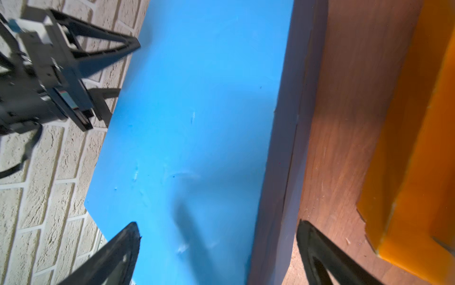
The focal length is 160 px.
Would the hand remain short of the blue lid at pixel 197,98 following a 0.02 m forward move along its axis? Answer yes or no.
Yes

How far left or right of the fingertips is the blue lid at pixel 197,98 in meters? Digits only. Count right as positive.
-0.019

Hand frame: the blue lid at pixel 197,98's up/down offset from the tool axis in meters? Digits only. Positive means down.
-0.061

